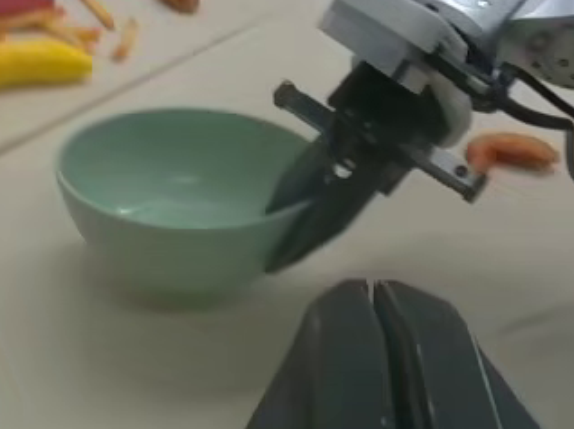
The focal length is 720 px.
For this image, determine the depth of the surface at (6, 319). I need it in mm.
333 millimeters from the camera.

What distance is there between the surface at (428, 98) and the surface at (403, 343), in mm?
Somewhere around 258 millimeters.

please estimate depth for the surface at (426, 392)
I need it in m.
It's roughly 0.066 meters from the lens.

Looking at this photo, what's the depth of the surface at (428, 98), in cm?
I'd say 31.7 centimeters.

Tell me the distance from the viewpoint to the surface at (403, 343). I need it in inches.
About 2.9 inches from the camera.

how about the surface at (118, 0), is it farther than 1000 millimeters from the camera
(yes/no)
No.

